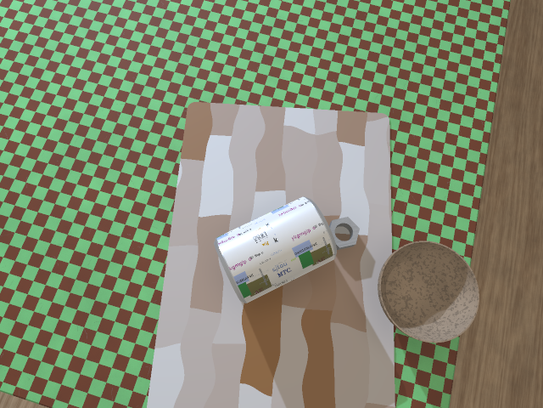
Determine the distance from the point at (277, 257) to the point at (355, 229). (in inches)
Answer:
4 in
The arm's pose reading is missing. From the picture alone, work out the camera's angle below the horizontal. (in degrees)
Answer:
74°
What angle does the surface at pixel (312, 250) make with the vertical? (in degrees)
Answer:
54°
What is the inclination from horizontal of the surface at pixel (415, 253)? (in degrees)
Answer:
52°
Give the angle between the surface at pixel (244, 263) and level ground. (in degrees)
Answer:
8°
